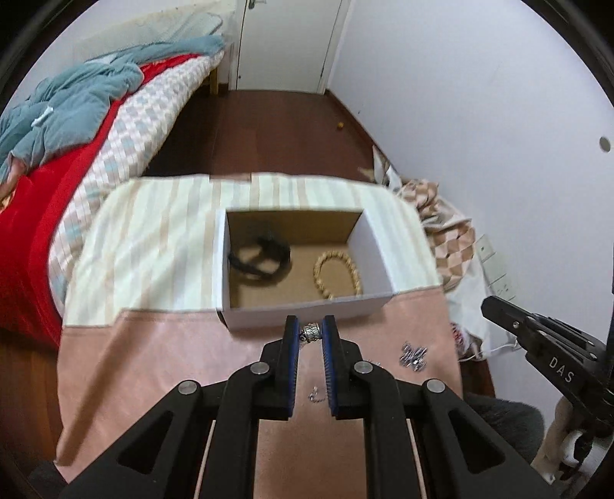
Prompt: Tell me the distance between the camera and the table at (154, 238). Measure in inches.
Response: 10.9

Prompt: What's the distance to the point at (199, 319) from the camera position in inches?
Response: 9.6

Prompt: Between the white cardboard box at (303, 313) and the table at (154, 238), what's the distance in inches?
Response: 9.1

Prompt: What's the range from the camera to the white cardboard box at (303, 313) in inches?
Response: 8.9

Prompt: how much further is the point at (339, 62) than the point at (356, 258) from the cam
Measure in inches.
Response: 47.7

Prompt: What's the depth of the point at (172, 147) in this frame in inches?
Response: 41.9

